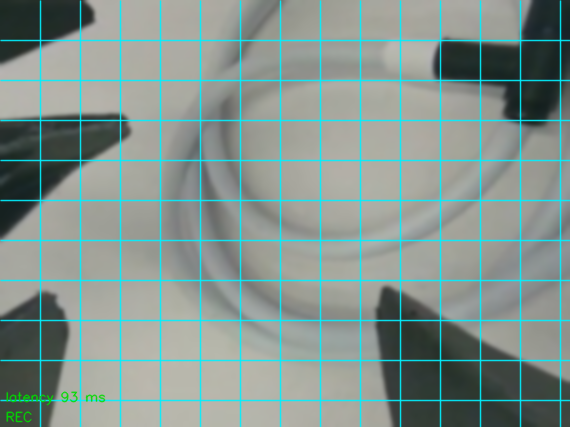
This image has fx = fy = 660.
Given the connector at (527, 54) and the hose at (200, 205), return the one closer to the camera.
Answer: The connector.
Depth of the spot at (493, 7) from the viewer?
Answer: 14.2 inches.
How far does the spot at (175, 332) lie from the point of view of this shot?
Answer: 16.2 inches.
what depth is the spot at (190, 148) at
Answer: 17.5 inches.
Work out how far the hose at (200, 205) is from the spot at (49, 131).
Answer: 8.2 inches.
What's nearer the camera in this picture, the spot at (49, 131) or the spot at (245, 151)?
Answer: The spot at (49, 131).
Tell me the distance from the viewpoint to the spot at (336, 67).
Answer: 15.9 inches.
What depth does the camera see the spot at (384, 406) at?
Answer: 13.0 inches.
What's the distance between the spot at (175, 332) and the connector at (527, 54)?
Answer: 10.0 inches.
